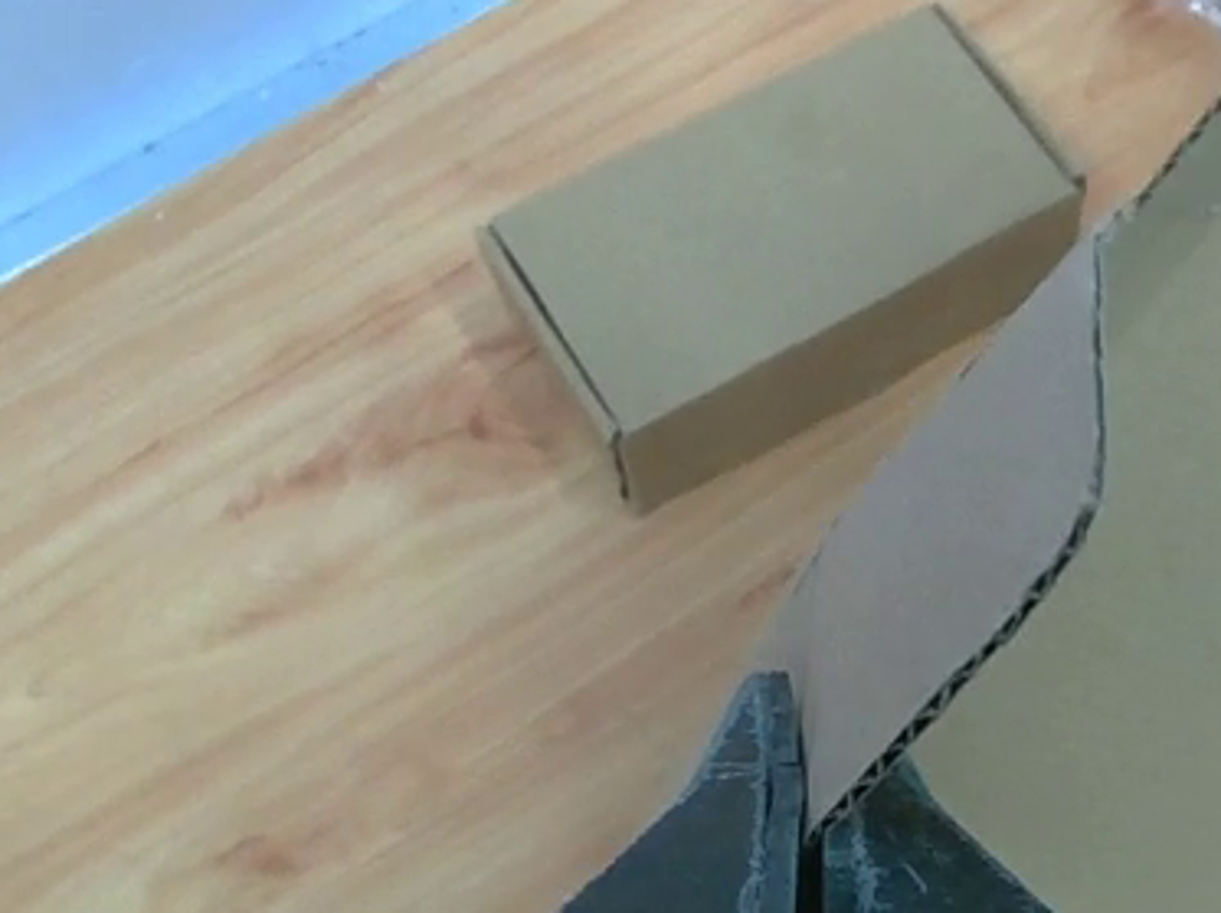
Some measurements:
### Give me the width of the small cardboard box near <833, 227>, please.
Best guess: 10.8 centimeters.

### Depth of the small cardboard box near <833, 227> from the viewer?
The depth is 46.2 centimeters.

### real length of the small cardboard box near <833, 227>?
I'd say 17.9 centimeters.

